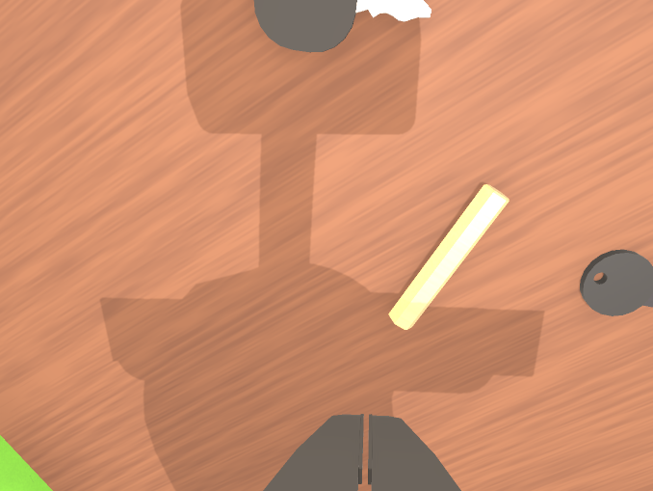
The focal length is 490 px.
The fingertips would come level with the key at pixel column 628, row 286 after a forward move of 5.9 cm.
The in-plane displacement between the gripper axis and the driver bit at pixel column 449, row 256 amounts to 2.4 cm right and 1.6 cm up.
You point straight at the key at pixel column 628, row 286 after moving 8.1 cm right and 0.5 cm up.
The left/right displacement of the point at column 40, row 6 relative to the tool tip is 9.2 cm left.
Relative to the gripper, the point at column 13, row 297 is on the left.
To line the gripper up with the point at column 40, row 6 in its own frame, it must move 8.3 cm up.
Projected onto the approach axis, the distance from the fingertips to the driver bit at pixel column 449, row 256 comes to 5.4 cm.
